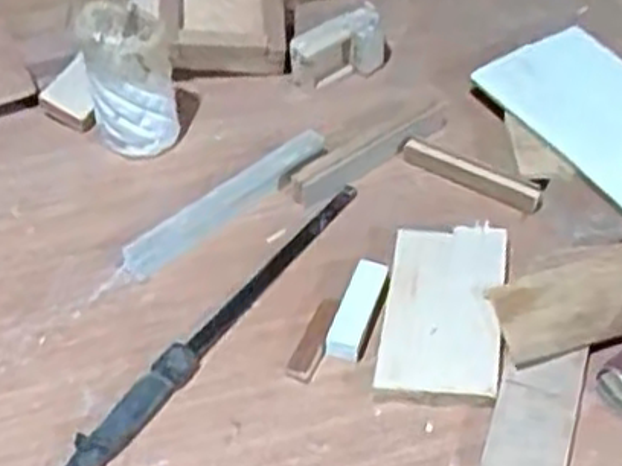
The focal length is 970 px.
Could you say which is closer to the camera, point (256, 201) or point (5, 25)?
point (256, 201)

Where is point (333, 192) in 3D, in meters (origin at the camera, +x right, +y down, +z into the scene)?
(0.017, -0.031, 0.761)

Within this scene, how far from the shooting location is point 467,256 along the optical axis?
2.268 feet

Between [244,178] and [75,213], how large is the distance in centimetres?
13.3

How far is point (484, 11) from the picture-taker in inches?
37.29

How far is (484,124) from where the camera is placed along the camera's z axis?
2.655 feet

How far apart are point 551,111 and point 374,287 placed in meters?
0.240

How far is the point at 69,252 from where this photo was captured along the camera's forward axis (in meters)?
0.741

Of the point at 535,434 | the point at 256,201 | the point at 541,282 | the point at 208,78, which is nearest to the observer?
the point at 535,434

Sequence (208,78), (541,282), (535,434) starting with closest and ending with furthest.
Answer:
1. (535,434)
2. (541,282)
3. (208,78)

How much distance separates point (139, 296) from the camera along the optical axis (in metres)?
0.709

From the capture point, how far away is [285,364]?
657 mm

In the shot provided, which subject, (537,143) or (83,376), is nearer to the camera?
(83,376)

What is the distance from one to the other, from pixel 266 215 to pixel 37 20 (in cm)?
32.1

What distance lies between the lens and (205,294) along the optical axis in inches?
28.19

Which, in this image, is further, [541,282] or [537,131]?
[537,131]

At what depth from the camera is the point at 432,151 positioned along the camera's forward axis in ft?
2.582

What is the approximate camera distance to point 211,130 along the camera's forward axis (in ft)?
2.765

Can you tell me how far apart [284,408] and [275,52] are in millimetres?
359

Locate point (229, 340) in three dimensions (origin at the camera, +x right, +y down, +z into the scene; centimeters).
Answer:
(-5.6, 7.4, 67.5)

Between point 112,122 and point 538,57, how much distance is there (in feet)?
1.194

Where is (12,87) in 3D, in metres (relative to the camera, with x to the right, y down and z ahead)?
(-0.259, -0.126, 0.869)

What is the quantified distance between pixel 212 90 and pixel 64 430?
36.1 centimetres
